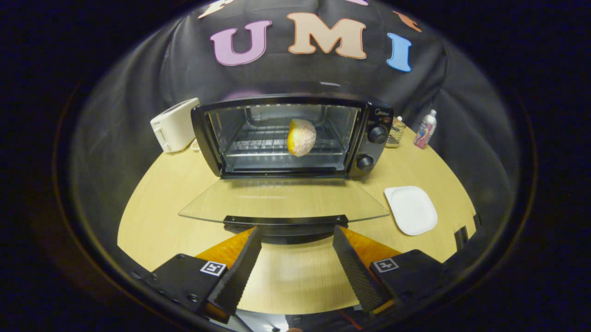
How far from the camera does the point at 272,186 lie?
316 mm

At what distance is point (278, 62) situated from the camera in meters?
0.485

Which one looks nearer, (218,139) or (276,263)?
(276,263)

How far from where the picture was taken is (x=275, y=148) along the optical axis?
355 mm

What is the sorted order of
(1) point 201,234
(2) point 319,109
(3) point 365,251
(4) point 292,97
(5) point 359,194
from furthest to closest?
(2) point 319,109 → (5) point 359,194 → (1) point 201,234 → (4) point 292,97 → (3) point 365,251

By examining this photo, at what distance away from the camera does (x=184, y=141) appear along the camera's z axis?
40.7cm

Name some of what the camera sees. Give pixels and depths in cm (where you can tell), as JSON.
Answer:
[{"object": "white plate", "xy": [411, 210], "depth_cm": 26.1}, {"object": "wire rack", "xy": [258, 140]}, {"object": "bottle", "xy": [425, 129]}, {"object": "bread roll", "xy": [302, 137], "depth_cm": 23.9}, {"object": "white toaster", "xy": [174, 124], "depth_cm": 33.9}]

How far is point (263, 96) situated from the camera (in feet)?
0.616

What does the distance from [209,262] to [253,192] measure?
0.244 meters

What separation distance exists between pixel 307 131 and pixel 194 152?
397mm

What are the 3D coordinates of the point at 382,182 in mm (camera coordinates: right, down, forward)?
(205, 31, 330)

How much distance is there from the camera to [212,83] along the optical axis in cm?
52.8

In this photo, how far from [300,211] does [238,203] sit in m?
0.125

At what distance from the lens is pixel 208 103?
0.183 m

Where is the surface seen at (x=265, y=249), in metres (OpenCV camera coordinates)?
(-0.056, 0.147, 0.214)

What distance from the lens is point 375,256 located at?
0.256ft

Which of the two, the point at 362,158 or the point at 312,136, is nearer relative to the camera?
the point at 312,136

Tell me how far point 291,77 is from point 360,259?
0.729 meters
